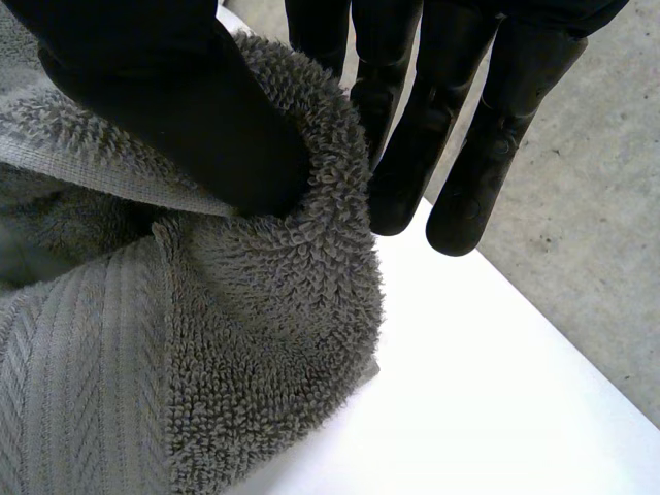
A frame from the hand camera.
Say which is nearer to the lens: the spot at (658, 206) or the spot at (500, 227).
the spot at (658, 206)
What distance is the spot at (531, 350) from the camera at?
47 cm
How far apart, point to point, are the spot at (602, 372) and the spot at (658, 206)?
22 cm
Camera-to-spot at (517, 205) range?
57 cm
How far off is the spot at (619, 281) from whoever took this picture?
51 cm
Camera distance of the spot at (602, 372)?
53 cm
